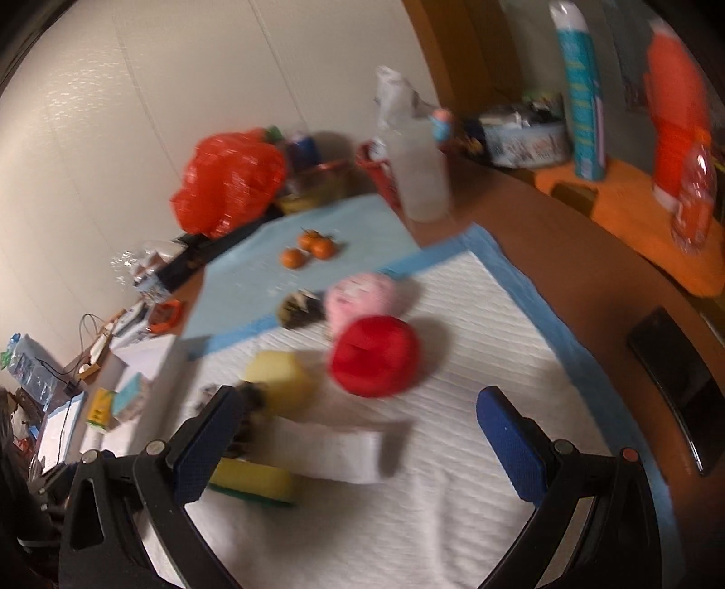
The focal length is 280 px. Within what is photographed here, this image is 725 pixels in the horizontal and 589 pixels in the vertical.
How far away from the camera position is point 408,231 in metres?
0.394

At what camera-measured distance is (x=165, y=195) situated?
25.47 inches

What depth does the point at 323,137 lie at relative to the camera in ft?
2.174

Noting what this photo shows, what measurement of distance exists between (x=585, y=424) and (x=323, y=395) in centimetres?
21.9

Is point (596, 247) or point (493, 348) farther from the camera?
point (596, 247)

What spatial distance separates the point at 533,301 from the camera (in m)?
0.226

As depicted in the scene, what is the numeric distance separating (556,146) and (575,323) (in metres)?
0.435

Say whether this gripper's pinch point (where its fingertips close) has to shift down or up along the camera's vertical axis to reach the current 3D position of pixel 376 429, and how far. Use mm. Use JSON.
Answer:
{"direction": "down", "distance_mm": 58}

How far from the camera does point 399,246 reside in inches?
14.67

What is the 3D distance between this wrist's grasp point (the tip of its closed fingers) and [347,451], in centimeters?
7.7

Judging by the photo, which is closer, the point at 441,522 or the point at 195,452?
the point at 195,452

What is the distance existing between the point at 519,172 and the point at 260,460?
605 millimetres

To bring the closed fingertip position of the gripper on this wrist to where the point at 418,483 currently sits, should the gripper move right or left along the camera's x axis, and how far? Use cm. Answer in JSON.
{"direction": "right", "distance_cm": 3.8}

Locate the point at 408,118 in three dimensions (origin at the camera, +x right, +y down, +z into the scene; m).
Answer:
(0.085, -0.329, 0.405)

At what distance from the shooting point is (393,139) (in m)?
0.312

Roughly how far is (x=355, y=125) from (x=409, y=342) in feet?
2.285

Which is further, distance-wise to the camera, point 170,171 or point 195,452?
point 170,171

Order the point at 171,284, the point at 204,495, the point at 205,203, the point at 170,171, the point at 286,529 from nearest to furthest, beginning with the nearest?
the point at 286,529 < the point at 204,495 < the point at 205,203 < the point at 171,284 < the point at 170,171

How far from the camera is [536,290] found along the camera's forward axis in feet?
0.759

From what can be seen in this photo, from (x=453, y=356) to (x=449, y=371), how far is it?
0.051 feet

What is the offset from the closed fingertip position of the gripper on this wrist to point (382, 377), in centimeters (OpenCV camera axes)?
(1.4, 1.4, 6.3)

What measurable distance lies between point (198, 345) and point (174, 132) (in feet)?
2.092

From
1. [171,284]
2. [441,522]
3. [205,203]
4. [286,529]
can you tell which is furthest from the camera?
[171,284]

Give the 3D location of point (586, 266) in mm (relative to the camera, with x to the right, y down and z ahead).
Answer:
(249, -43, 231)

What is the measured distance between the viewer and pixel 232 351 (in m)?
0.325

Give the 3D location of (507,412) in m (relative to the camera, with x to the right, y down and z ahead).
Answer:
(0.053, 0.039, 0.086)

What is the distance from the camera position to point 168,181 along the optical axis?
623 millimetres
